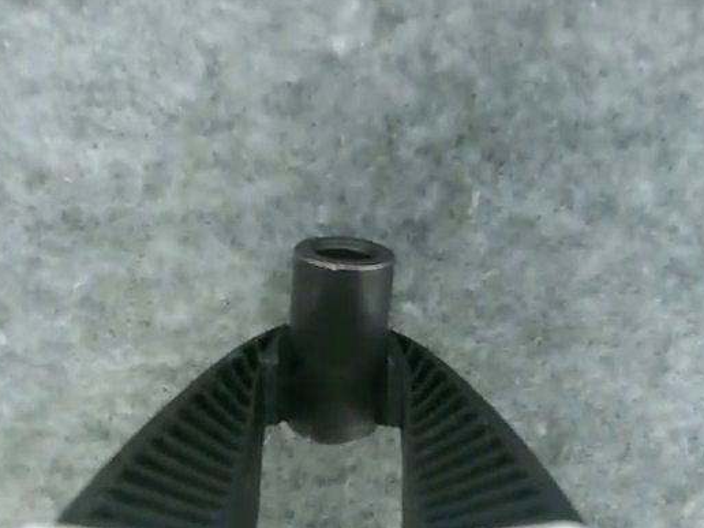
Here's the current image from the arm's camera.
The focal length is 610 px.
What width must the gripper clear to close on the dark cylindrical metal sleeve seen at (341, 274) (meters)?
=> ~0.018 m
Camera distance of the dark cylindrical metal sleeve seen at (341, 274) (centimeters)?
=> ~10.9 cm
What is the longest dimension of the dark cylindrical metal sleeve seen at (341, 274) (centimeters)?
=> ~3.9 cm
